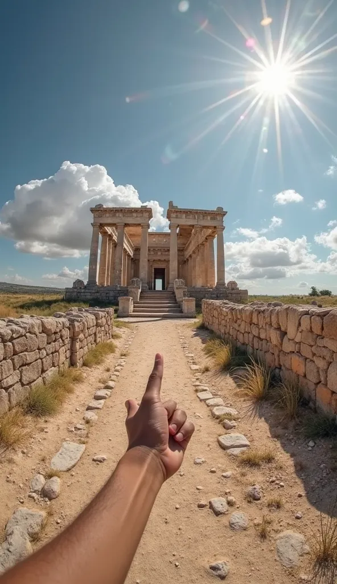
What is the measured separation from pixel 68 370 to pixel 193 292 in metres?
18.3

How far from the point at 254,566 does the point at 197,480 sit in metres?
0.92

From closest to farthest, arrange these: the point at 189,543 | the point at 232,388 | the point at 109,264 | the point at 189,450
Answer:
1. the point at 189,543
2. the point at 189,450
3. the point at 232,388
4. the point at 109,264

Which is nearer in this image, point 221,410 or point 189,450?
point 189,450

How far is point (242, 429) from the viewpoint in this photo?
3.66 meters

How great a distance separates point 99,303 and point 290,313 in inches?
708

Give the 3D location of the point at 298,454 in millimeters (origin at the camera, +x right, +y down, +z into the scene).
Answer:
(1346, 1684, 2953)

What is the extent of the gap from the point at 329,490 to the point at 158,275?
36.8m

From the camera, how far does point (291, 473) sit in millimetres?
2707

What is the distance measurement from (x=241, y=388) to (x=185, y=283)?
28894 mm

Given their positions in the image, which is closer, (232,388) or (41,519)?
(41,519)

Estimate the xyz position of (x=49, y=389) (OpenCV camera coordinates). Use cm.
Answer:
(-179, 147, 427)

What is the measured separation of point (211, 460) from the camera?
10.0ft

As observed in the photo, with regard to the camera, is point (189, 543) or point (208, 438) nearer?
point (189, 543)

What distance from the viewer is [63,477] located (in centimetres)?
279

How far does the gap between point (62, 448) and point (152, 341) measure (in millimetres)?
6416

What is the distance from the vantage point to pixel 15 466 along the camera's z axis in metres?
2.77

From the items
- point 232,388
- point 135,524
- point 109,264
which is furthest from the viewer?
point 109,264

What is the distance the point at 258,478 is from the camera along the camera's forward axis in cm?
270

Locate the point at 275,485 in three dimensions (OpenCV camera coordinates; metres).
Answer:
(0.97, 1.75, 2.58)

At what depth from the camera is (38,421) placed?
3643 millimetres

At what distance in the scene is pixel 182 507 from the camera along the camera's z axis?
2.43 m

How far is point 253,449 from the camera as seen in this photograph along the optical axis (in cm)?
313
